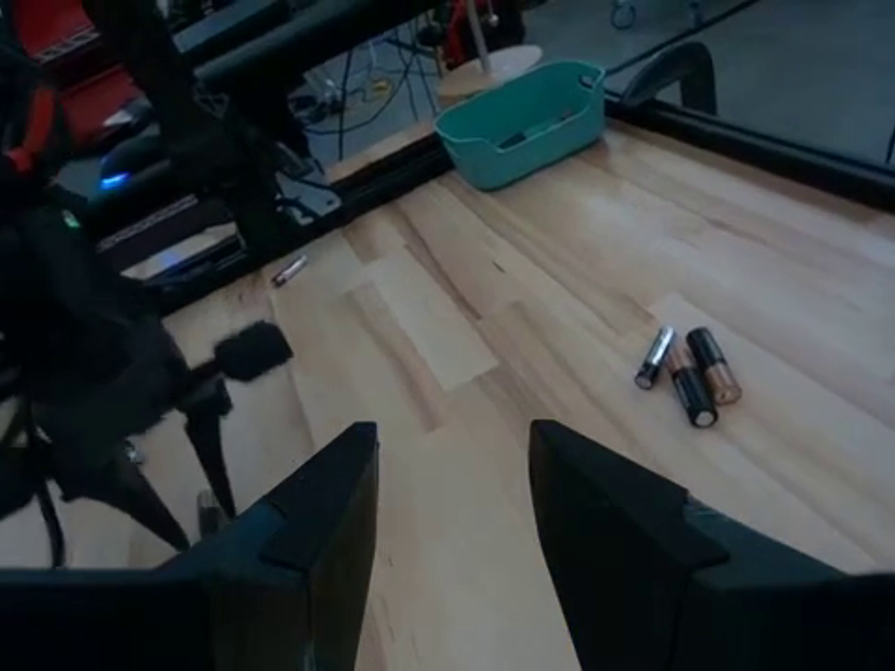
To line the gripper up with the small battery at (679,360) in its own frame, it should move 150 millimeters to the right and 73 millimeters down.
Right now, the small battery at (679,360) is 271 millimeters from the gripper tips.
